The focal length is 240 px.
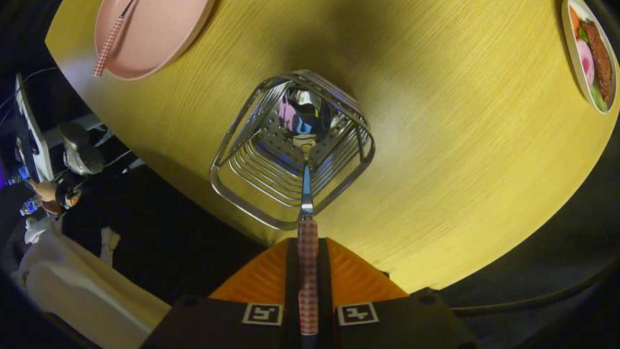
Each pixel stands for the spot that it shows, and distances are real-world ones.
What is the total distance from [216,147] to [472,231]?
36.0cm

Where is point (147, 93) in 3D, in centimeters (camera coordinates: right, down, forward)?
(-20.0, -10.7, 22.1)

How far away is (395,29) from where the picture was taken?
0.158 metres

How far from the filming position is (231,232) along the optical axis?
329 mm

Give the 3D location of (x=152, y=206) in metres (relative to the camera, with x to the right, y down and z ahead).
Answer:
(-0.221, 0.059, 0.278)

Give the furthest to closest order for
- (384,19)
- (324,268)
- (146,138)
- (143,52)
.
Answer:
(146,138) → (143,52) → (384,19) → (324,268)

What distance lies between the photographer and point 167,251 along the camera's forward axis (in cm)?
25.1

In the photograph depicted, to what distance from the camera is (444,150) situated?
0.699 feet

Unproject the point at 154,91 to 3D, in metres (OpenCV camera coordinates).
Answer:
(-0.186, -0.107, 0.219)

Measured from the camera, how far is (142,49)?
18.2 cm

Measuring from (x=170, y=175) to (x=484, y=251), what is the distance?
1.661 ft

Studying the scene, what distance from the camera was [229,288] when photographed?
0.089 metres

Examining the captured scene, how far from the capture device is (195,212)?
12.49 inches

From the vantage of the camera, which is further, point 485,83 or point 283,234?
point 283,234

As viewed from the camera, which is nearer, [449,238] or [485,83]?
[485,83]

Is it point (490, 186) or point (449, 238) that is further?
point (449, 238)

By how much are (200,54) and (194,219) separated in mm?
252

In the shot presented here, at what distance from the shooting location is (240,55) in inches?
7.35

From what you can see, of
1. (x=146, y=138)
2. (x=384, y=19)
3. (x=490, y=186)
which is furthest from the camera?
(x=146, y=138)

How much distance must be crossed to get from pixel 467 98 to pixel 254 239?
0.347 metres

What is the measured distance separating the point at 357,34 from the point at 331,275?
0.205m

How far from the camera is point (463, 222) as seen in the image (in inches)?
10.32

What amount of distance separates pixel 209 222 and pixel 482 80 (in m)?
0.400
